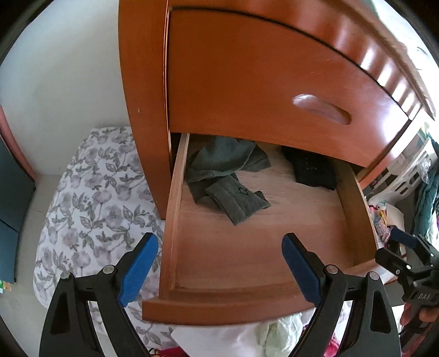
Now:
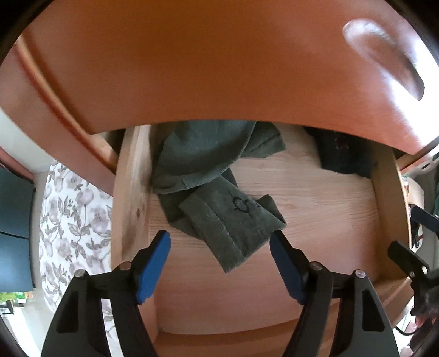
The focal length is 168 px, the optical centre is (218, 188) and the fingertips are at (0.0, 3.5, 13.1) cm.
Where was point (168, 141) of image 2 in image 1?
[200, 152]
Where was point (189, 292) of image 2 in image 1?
[204, 249]
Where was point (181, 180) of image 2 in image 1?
[211, 171]
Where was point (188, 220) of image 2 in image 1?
[210, 196]
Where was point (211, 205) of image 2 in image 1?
[226, 189]
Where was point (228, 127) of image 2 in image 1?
[236, 151]
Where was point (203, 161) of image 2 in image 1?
[221, 166]
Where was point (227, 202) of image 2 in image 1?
[235, 188]
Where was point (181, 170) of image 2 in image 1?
[208, 168]
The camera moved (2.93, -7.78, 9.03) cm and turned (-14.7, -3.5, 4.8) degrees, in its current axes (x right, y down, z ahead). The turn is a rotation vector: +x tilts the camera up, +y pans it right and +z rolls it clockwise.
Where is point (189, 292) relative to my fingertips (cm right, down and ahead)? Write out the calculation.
In image 1: (204, 249)
Lens distortion: too large to triangulate
Depth ≈ 14.4 cm
Right of the camera ≈ -3.0 cm
Down from the camera ≈ 10.3 cm
From the fingertips = (right, down, depth) - fingertips = (-3.0, 10.3, 14.4) - (0.0, 3.5, 13.1) = (-3.0, 6.8, 1.3) cm
Is that point where the fingertips would close? no
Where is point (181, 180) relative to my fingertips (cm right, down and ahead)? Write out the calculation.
In image 1: (211, 171)
Lens distortion: small
Corrected for the turn = (211, 171) rotated by (14.7, 3.5, -4.8) degrees = (218, 126)
Parallax in y = 126 - 180 = -54 px
Pixels from centre = 126 - 188 = -62 px
Depth = (focal length * move down - pixels from centre * move ahead) / parallax = (168 * (-7.78) - (-62) * 9.03) / (-54) = (-1307.04 - (-559.86)) / (-54) = -747.18 / (-54) = 13.8 cm
Right of the camera = (x - centre x) * depth / focal length = (181 - 218) * 13.8 / 168 = -3.0 cm
Down from the camera = (y - centre y) * depth / focal length = (180 - 188) * 13.8 / 168 = -0.7 cm
From the fingertips = (right, down, depth) - fingertips = (-3.0, -0.7, 13.8) - (0.0, 3.5, 13.1) = (-3.0, -4.2, 0.7) cm
Is that point where the fingertips would close? no
